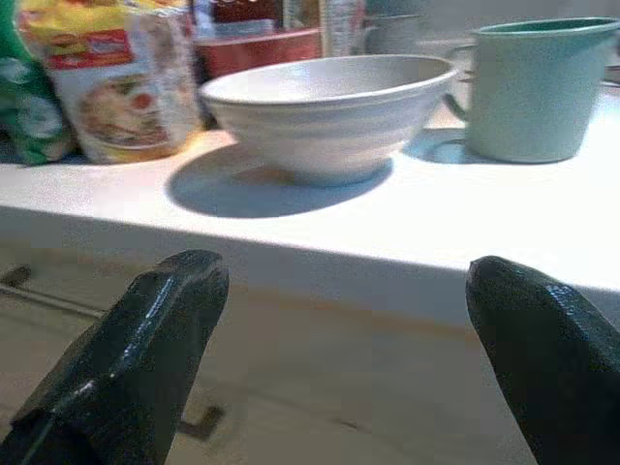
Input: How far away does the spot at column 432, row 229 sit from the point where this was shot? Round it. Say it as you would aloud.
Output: twenty-one centimetres
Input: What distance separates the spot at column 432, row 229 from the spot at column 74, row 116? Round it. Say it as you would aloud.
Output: thirty-one centimetres
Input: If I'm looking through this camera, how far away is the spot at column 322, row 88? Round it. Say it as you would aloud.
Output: thirty-three centimetres
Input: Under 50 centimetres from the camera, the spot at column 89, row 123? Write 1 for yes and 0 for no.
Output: 1
